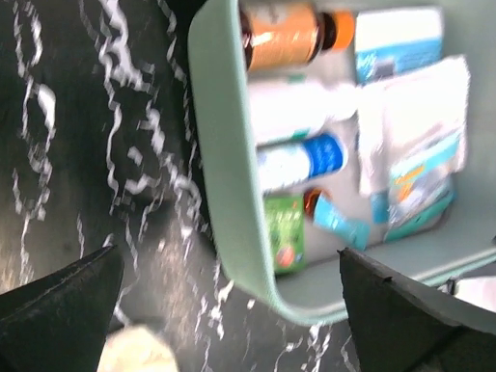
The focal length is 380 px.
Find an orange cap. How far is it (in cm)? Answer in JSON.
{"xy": [344, 18], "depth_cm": 27.0}
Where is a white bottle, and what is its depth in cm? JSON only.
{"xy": [292, 106], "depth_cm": 25.9}
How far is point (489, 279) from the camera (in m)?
0.414
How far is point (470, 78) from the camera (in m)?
0.313
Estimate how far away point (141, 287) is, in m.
0.276
